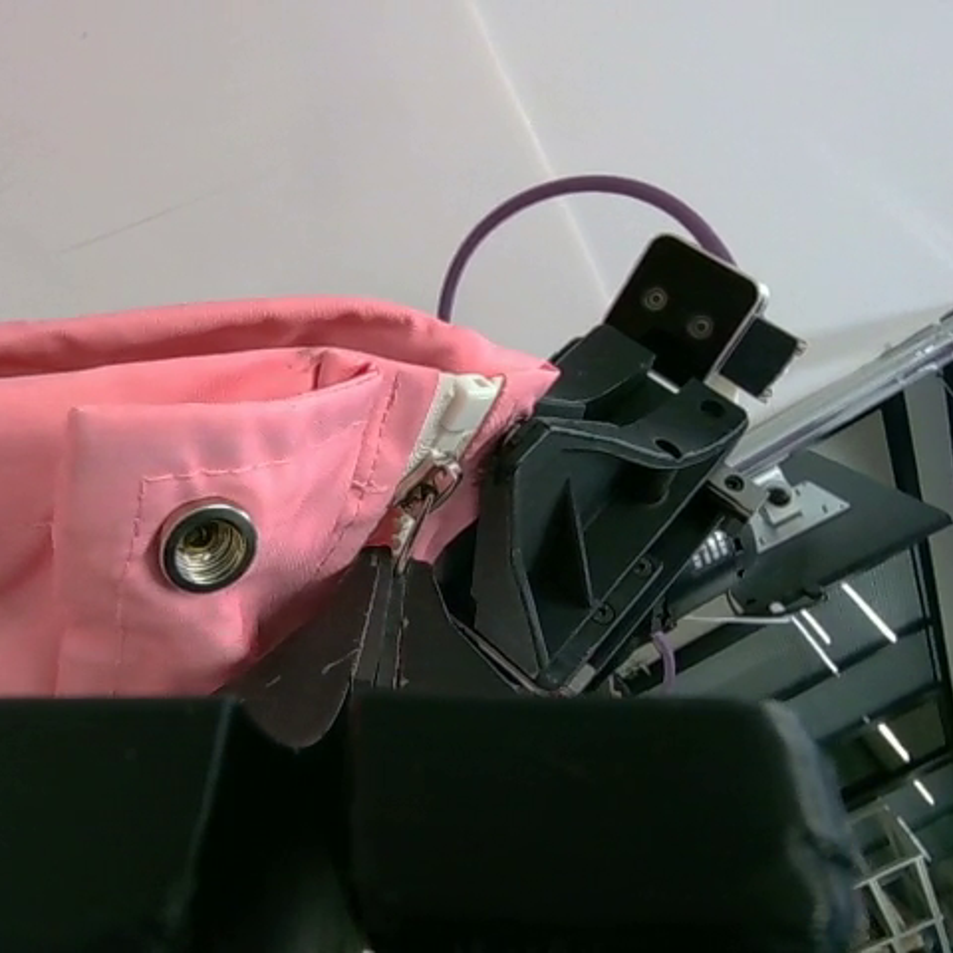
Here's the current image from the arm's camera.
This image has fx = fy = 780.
Give your best guess for how wide the metal snap at (207, 535) is. In cm, please.
Answer: 1.3 centimeters.
Depth estimate for the metal snap at (207, 535), please.
A: 15.6 centimeters
B: 10.9 centimeters
Answer: B
